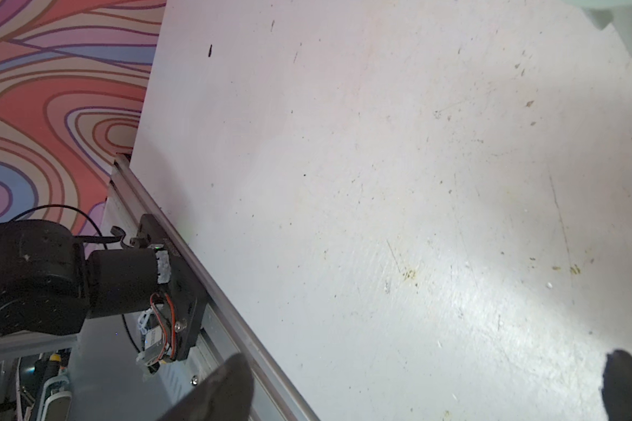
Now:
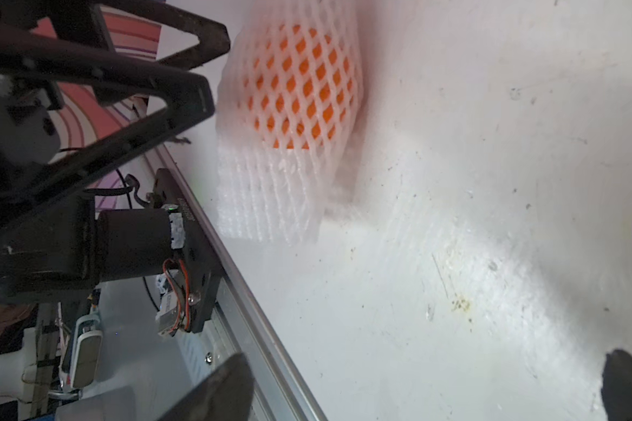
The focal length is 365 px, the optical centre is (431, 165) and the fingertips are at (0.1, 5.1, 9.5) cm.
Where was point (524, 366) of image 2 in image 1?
[454, 309]
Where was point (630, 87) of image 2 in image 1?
[504, 102]
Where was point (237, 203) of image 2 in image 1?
[221, 233]
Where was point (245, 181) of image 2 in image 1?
[227, 213]
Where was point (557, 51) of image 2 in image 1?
[461, 83]
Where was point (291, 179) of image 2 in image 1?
[271, 205]
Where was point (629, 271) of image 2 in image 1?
[513, 223]
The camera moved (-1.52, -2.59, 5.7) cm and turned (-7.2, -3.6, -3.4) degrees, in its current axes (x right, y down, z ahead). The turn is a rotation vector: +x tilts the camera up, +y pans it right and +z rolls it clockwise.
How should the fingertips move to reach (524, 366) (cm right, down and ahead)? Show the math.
In image 1: (454, 309)
Lens distortion: small
Corrected for the turn = (454, 309) rotated by (7.2, 3.6, 3.4) degrees = (469, 261)
Shift in y = 261 - 366 = -105 px
Pixels from centre = 261 - 165 = 96 px
Depth = (focal length * move down - pixels from centre * move ahead) / shift = (365 * (-2.59) - 96 * 5.7) / (-105) = (-945.35 - 547.2) / (-105) = -1492.55 / (-105) = 14.2 cm
Right of the camera ~ 3.7 cm
Down from the camera ~ 7.3 cm
From the fingertips = (right, down, depth) - fingertips = (3.7, 7.3, 14.2) - (0.1, 5.1, 9.5) = (3.6, 2.2, 4.7) cm
If I closed now, would that point be between the fingertips? no
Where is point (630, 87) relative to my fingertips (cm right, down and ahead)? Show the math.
In image 1: (504, 102)
Lens distortion: small
Corrected for the turn = (504, 102) rotated by (7.2, 3.6, 3.4) degrees = (536, 58)
Shift in x = 536 - 630 = -94 px
Pixels from centre = 536 - 431 = 105 px
Depth = (focal length * move right - pixels from centre * move ahead) / shift = (365 * (-1.52) - 105 * 5.7) / (-94) = (-554.8 - 598.5) / (-94) = -1153.3 / (-94) = 12.3 cm
Right of the camera ~ 6.8 cm
Down from the camera ~ -2.4 cm
From the fingertips = (right, down, depth) - fingertips = (6.8, -2.4, 12.3) - (0.1, 5.1, 9.5) = (6.7, -7.5, 2.8) cm
If I closed now, would that point be between the fingertips? no
